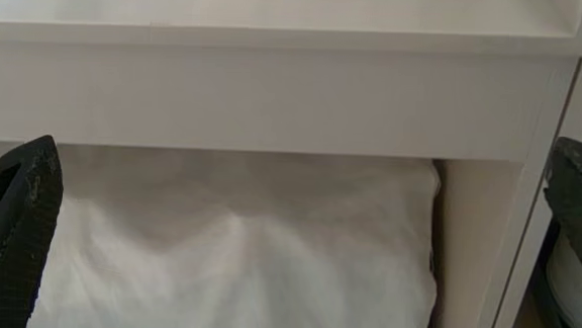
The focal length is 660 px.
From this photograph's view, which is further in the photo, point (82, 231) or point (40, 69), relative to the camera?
point (82, 231)

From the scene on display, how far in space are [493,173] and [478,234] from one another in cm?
7.5

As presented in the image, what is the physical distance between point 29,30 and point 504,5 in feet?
1.07

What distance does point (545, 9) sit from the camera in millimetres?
461

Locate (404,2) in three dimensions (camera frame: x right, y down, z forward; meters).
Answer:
(0.079, -0.113, 0.471)

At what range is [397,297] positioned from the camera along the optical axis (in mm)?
730

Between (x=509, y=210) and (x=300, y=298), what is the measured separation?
27.0 centimetres

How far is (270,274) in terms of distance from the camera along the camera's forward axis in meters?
0.70

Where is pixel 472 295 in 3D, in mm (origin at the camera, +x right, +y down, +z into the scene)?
(171, 124, 630)

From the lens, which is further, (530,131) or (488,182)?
(488,182)

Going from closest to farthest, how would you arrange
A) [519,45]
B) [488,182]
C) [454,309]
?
[519,45] < [488,182] < [454,309]

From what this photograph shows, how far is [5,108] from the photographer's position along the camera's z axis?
0.48 meters

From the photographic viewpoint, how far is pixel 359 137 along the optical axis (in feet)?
1.61

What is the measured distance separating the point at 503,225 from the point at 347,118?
0.17 meters

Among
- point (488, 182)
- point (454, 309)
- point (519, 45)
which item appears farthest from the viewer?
point (454, 309)

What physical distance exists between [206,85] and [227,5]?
58mm

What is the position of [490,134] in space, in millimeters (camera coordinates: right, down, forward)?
(144, -22, 485)

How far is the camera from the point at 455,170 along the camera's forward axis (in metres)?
0.71

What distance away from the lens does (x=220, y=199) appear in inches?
28.01

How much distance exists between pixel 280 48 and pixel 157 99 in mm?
100

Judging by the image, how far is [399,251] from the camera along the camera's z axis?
2.390 feet

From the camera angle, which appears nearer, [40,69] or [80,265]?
[40,69]

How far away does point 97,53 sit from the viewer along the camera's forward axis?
0.45 meters
